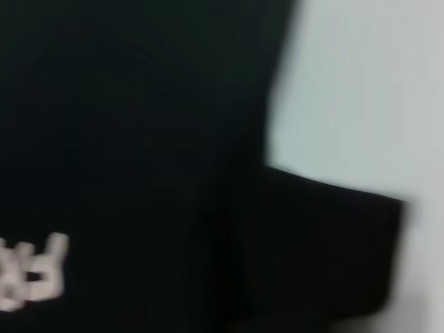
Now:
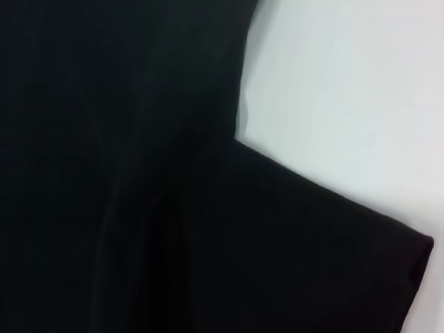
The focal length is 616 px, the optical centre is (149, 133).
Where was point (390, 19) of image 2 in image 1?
[360, 65]
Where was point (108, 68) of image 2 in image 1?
[179, 134]
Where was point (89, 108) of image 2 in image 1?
[169, 163]
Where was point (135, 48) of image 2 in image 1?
[195, 117]
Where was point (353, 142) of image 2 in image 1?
[343, 153]
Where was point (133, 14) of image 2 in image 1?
[192, 94]
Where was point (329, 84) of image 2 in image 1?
[324, 117]
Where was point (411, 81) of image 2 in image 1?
[377, 104]
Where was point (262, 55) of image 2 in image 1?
[279, 105]
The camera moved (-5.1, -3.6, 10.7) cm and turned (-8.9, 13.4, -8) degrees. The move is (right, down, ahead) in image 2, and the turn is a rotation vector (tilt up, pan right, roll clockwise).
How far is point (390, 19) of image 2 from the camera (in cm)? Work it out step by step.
Same point in image 1: (360, 65)
Lens distortion: small
Without the rotation = (360, 65) rotated by (8.9, -13.4, 8) degrees = (226, -8)
Disparity in x = 226 − 390 = -164 px
Pixels from centre = 226 − 149 = 77 px
Depth = (focal length × move right − pixels from centre × move ahead) / disparity = (616 × (-5.1) − 77 × 10.7) / (-164) = (-3141.6 − 823.9) / (-164) = -3965.5 / (-164) = 24.2 cm
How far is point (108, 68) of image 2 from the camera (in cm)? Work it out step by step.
Same point in image 1: (179, 134)
Lens distortion: small
Without the rotation = (179, 134) rotated by (8.9, -13.4, 8) degrees = (40, 31)
Disparity in x = 40 − 108 = -68 px
Pixels from centre = 40 − 149 = -109 px
Depth = (focal length × move right − pixels from centre × move ahead) / disparity = (616 × (-5.1) − (-109) × 10.7) / (-68) = (-3141.6 − (-1166.3)) / (-68) = -1975.3 / (-68) = 29.0 cm
